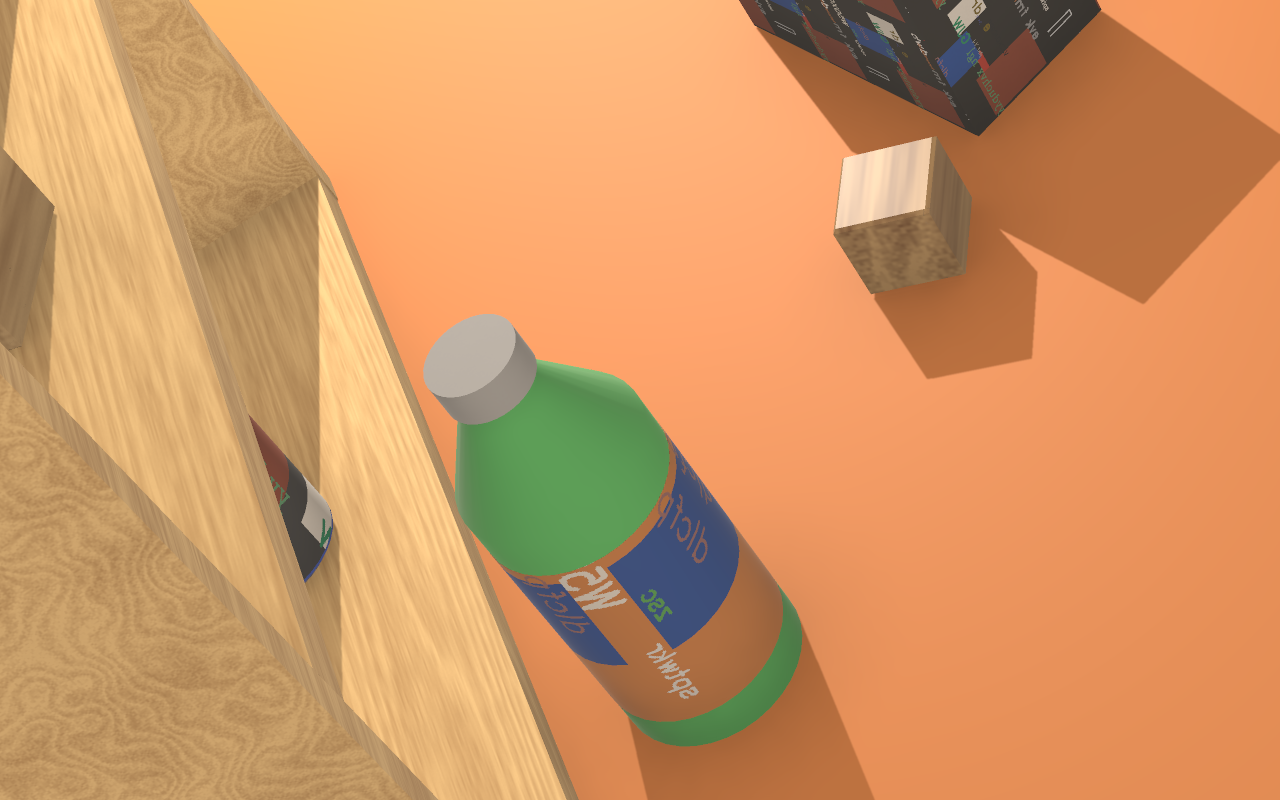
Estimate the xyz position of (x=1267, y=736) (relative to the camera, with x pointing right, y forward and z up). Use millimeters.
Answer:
(178, 871, -95)

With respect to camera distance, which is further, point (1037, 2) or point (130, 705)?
point (1037, 2)

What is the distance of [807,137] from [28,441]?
503 millimetres

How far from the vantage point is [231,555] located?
795 millimetres

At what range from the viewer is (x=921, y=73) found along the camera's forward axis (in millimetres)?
1069

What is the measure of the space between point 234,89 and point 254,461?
37.9 cm

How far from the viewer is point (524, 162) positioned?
1183mm

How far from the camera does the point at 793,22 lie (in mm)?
1131

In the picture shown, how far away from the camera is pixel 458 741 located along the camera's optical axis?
99.1 centimetres

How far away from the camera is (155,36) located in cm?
115.1

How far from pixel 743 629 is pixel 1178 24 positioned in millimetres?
283

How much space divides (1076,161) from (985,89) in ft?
0.146

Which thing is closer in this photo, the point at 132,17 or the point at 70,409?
the point at 70,409

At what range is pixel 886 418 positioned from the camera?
3.326 ft

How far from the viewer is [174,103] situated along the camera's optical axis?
117.2 cm

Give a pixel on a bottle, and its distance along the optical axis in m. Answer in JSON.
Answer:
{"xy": [612, 536], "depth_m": 0.892}

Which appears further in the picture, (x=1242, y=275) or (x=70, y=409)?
(x=1242, y=275)

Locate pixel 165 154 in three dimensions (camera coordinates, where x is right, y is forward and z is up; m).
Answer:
(-0.183, 1.185, 0.095)
